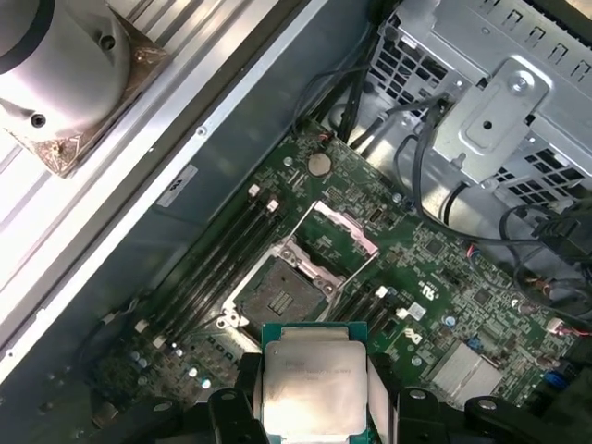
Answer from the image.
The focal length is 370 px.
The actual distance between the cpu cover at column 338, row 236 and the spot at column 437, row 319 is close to 111 mm.
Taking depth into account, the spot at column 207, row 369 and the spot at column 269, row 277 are 95 mm apart.
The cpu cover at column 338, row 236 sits 320 mm from the camera.
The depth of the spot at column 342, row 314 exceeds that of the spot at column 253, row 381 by 182 mm.
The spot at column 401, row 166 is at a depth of 337 mm.
